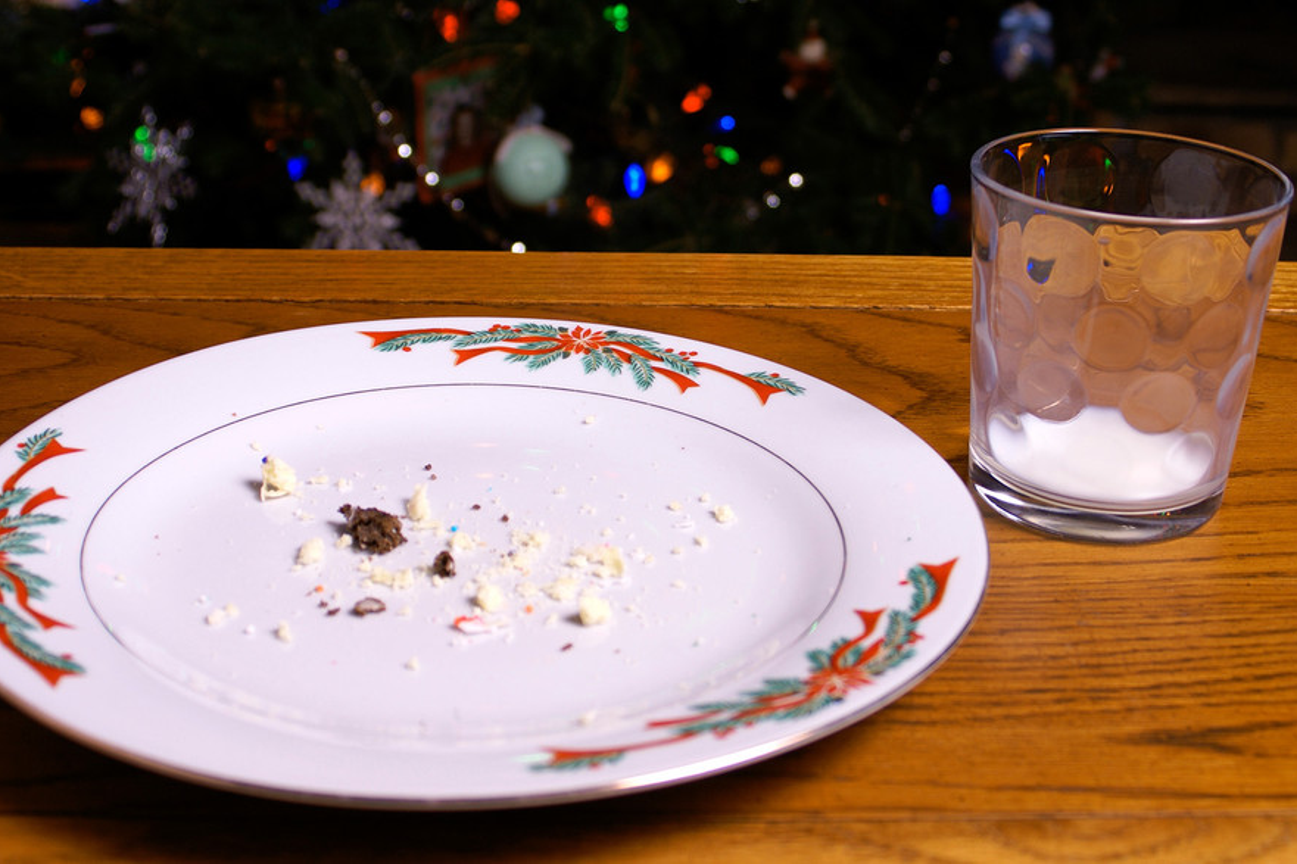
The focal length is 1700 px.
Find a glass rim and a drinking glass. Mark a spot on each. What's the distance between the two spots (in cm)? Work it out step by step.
Glass rim: pixel (1124, 215), depth ~ 42.6 cm
Drinking glass: pixel (1115, 327), depth ~ 42.8 cm
Difference in the image plane ~ 2.8 cm
Depth difference = 42.8 - 42.6 = 0.2 cm
Total distance = sqrt(difference in the image plane**2 + depth difference**2) = sqrt(2.8**2 + 0.2**2) = 2.8 cm
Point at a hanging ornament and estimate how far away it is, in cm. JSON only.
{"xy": [152, 177], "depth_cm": 116.5}
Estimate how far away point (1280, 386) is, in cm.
53.7
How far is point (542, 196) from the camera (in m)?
1.128
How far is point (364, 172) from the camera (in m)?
1.190
